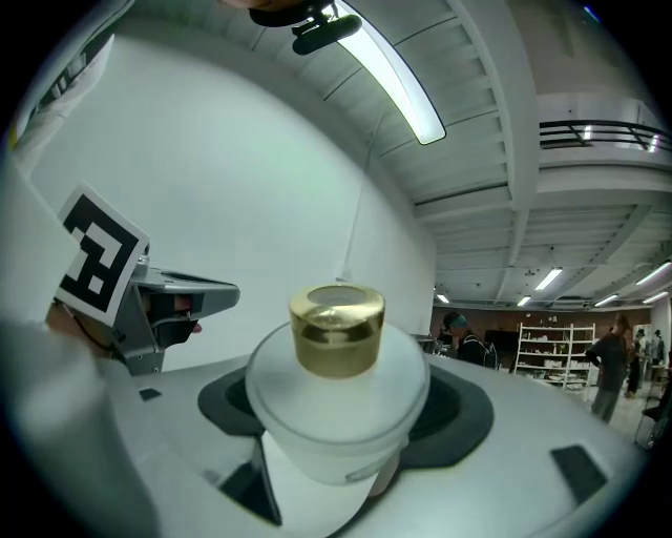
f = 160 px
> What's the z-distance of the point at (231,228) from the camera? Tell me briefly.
Maybe 54.1 cm.
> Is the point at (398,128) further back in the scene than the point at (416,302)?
no
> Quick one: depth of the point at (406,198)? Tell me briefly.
159.5 cm, roughly.
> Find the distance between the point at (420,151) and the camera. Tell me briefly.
Around 110.5 cm.
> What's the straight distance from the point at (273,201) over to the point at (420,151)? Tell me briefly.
Around 133.5 cm.
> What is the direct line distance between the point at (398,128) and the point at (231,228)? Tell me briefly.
~140.1 cm
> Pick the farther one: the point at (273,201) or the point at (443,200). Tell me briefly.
The point at (443,200), by depth.
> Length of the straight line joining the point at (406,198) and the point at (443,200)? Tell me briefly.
Estimated: 43.5 cm.
